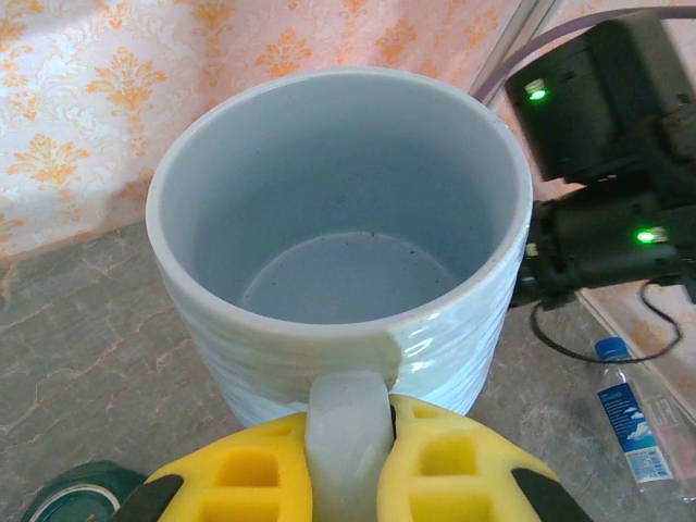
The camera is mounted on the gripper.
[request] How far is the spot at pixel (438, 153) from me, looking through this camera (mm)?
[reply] 130 mm
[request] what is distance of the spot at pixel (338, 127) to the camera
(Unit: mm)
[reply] 136 mm
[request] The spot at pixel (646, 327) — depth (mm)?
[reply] 587 mm
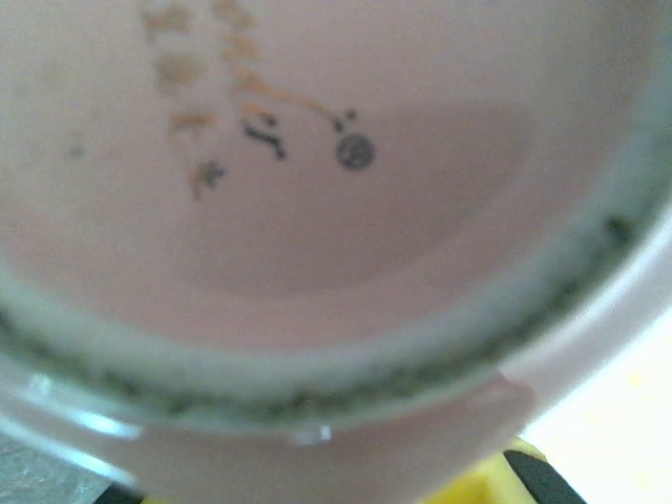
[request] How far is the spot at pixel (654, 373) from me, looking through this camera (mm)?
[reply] 631 mm
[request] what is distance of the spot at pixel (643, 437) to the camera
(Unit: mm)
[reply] 599 mm
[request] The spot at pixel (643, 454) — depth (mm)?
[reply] 590 mm
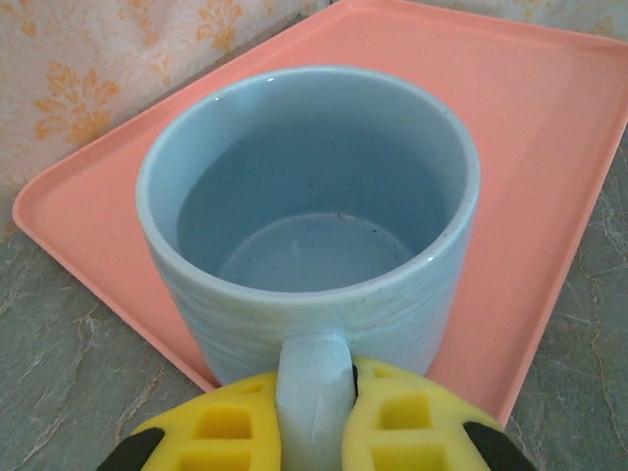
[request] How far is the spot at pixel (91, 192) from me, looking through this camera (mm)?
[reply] 230 mm
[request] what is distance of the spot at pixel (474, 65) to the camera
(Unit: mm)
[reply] 307 mm
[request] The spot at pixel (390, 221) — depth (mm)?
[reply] 151 mm
